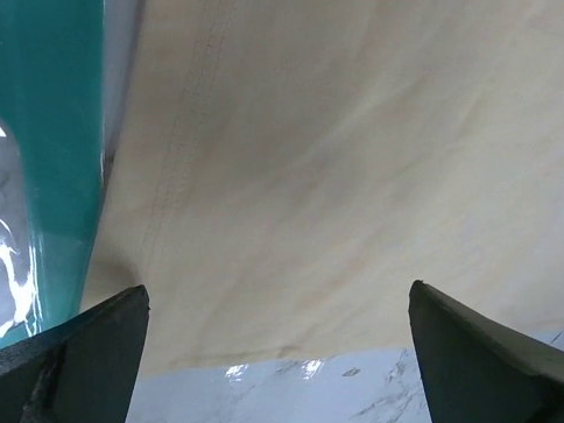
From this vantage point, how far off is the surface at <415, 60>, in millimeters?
143 mm.
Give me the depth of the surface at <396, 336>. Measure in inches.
9 in.
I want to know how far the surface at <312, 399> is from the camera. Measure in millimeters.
250 mm.
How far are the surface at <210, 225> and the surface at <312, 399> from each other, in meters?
0.15 m.
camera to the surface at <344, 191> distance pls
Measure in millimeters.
165 mm.
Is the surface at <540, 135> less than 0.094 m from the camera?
No.
